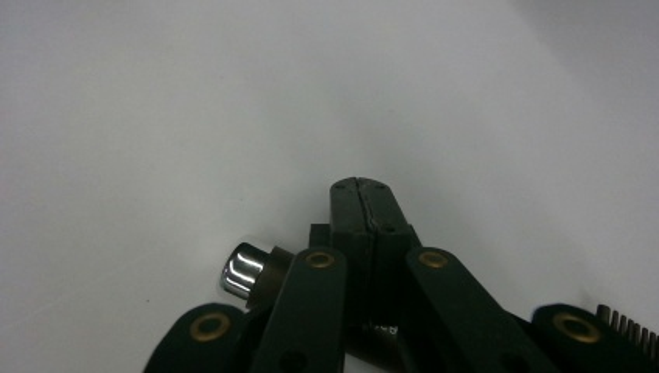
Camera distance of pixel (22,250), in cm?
10.6 cm

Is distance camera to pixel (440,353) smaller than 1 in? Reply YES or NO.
NO

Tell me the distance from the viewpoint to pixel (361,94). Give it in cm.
13.0 cm

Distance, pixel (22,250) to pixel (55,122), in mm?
45 mm

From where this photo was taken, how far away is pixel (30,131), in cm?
11.7 cm

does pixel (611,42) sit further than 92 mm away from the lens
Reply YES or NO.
YES

